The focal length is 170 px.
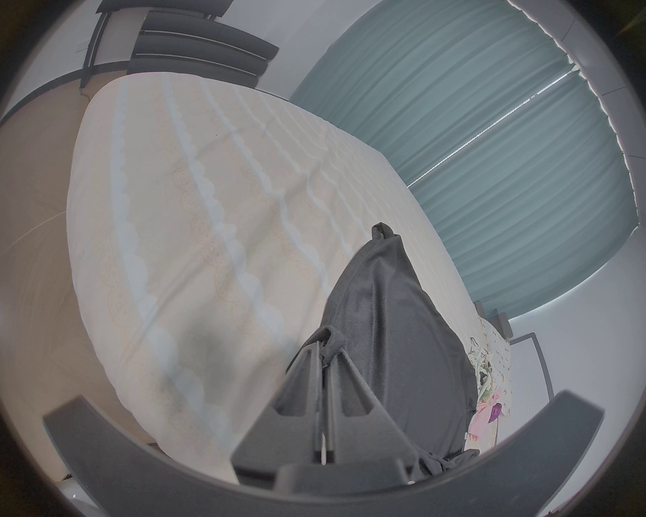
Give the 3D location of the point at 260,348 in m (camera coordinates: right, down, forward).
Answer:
(-0.045, 0.067, 0.116)

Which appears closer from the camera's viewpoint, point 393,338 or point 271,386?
point 271,386

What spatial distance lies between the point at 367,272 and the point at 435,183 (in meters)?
1.506

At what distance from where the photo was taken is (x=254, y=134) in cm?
23.2

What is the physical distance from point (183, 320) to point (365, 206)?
363mm

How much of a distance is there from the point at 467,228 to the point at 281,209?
1674 mm

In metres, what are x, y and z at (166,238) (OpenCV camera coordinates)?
(-0.115, -0.014, 0.102)

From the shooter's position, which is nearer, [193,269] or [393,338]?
[193,269]

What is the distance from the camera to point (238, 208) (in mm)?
156

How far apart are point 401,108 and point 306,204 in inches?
66.32

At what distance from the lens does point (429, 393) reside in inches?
8.29

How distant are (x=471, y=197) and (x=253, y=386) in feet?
5.714

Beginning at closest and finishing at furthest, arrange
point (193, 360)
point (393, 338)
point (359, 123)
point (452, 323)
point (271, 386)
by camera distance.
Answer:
1. point (193, 360)
2. point (271, 386)
3. point (393, 338)
4. point (452, 323)
5. point (359, 123)

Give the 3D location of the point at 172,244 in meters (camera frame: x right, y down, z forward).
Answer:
(-0.110, -0.010, 0.104)

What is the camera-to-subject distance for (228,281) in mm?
123

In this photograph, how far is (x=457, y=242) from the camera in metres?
1.313

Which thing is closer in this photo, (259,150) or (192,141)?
(192,141)

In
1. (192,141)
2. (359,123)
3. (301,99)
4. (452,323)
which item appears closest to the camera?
(192,141)

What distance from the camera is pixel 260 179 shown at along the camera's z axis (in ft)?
0.637

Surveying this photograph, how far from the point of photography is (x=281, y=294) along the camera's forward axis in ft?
0.488

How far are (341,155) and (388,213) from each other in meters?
0.210

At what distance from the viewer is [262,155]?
21.9 centimetres

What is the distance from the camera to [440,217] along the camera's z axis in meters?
1.330
